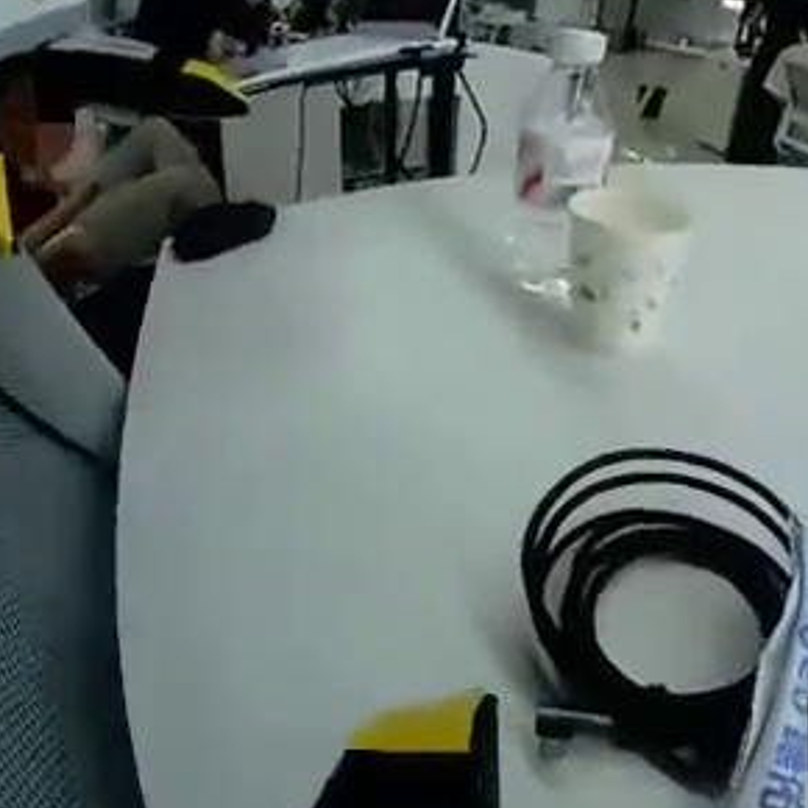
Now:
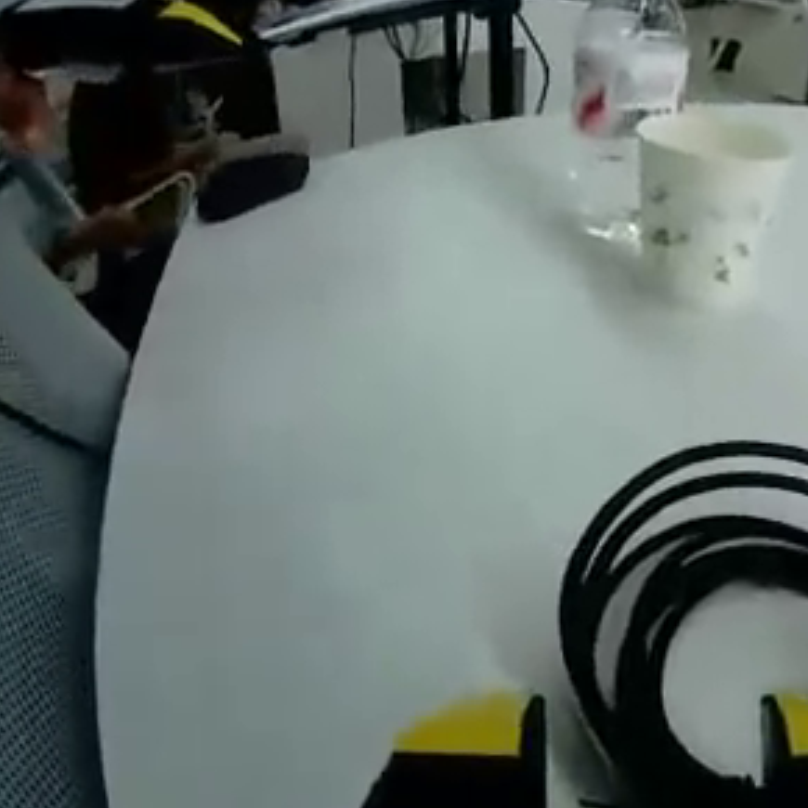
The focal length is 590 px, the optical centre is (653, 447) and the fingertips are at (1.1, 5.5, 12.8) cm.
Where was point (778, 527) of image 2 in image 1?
[679, 517]
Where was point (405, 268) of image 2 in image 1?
[370, 315]
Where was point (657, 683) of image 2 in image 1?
[590, 620]
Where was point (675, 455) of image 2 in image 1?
[595, 458]
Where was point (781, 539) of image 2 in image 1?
[681, 524]
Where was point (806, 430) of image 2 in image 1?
[701, 439]
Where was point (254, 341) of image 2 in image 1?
[243, 372]
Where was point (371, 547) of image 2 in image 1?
[355, 540]
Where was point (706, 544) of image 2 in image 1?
[623, 526]
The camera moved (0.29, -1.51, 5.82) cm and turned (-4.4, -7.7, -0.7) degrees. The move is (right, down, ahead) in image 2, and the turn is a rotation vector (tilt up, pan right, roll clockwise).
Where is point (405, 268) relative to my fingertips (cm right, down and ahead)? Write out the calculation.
Match in image 1: (370, 315)
Lens distortion: too large to triangulate
Depth by eye ~ 28.9 cm
Right of the camera ~ -13.4 cm
Down from the camera ~ -9.7 cm
From the fingertips = (right, down, depth) - fingertips = (-13.4, -9.7, 28.9) - (1.1, 5.5, 12.8) = (-14.5, -15.2, 16.1) cm
Between the fingers? no
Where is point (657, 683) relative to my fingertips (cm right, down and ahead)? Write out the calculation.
Match in image 1: (590, 620)
Lens distortion: small
With the camera's turn undone = (590, 620) rotated by (4.4, 7.7, 0.7) degrees = (668, 571)
Shift in y = 571 - 683 = -112 px
Pixels from centre = 571 - 447 = 124 px
Depth = (focal length * move down - pixels from centre * move ahead) / shift = (590 * (-1.51) - 124 * 5.82) / (-112) = (-890.9 - 721.68) / (-112) = -1612.58 / (-112) = 14.4 cm
Right of the camera ~ 0.1 cm
Down from the camera ~ 6.1 cm
From the fingertips = (right, down, depth) - fingertips = (0.1, 6.1, 14.4) - (1.1, 5.5, 12.8) = (-1.0, 0.6, 1.6) cm
Between the fingers? no
